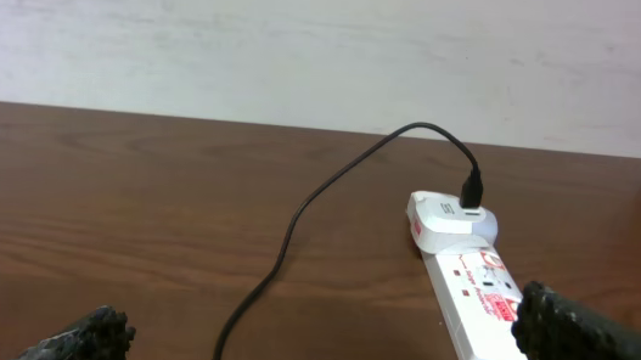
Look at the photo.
**Could you tell me how far apart the point at (213,10) and the point at (5,343) really are, in mm? Just the number.**
453

**How far away does the point at (5,343) sit from the point where this was shot, in mm? Just the number.**
255

**Give an estimate of the distance between the point at (45,220) and the point at (17,297). [mm] Just the number.**
101

**Check whether the distance from the camera to the point at (549,164) is below 400mm.**
no

**Estimate the camera's range to the point at (45,220). [mm] Just the number.**
368

**What is the distance between the camera and the point at (17,297), in mm? Just the number.**
288

**What's the range from the camera to the point at (131,76), in mm? Just the number.**
585

**Can you see whether the point at (89,335) or the point at (213,10) is farther from the camera?**
point at (213,10)

